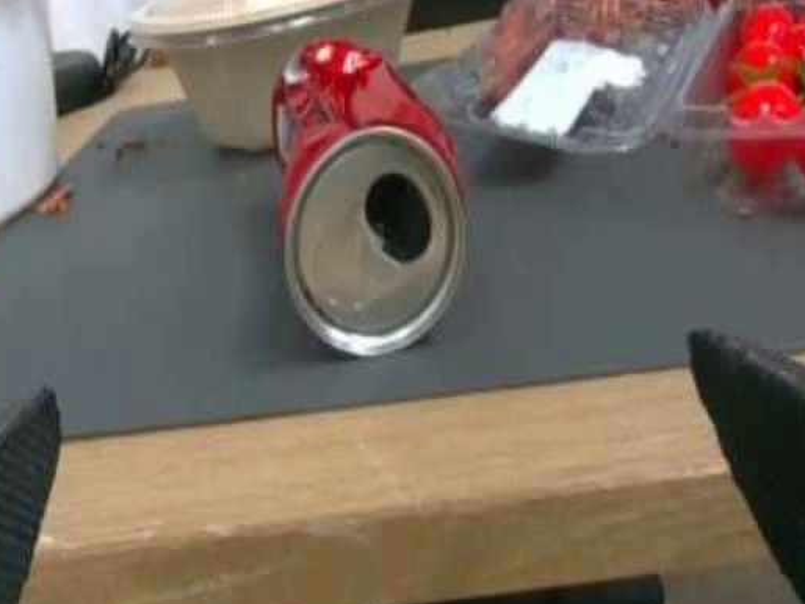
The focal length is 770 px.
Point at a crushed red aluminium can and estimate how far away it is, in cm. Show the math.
Pixel: (371, 199)
Edges: (280, 203), (463, 189)
Span in the image = sqrt((463 - 280)**2 + (203 - 189)**2) = 184 px
Real span ~ 5.2 cm
Distance = focal length * real span / span in the image = 770 * 5.2 / 184 = 21.8 cm
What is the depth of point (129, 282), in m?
0.311
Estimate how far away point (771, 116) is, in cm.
26.0
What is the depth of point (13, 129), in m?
0.388
